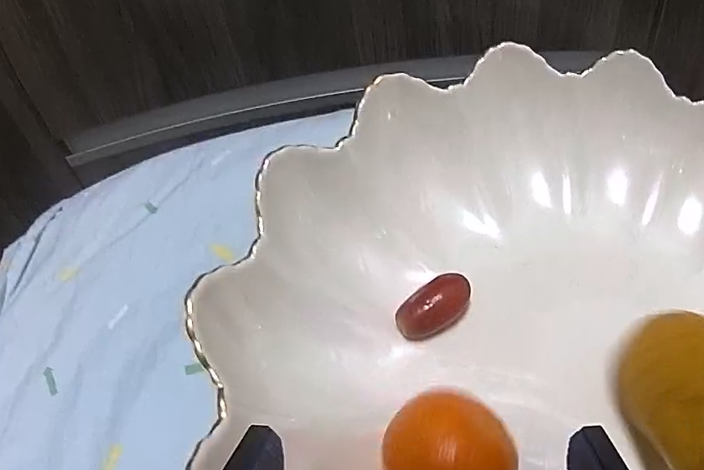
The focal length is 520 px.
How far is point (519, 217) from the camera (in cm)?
23.6
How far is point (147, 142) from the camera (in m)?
0.41
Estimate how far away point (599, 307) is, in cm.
22.1
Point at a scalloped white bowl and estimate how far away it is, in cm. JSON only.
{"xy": [230, 310], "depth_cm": 16.3}
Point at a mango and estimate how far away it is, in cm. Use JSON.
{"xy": [693, 403], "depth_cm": 15.5}
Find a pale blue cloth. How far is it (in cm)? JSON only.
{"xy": [96, 319], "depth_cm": 22.7}
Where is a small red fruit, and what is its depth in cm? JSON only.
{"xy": [433, 306], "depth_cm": 20.3}
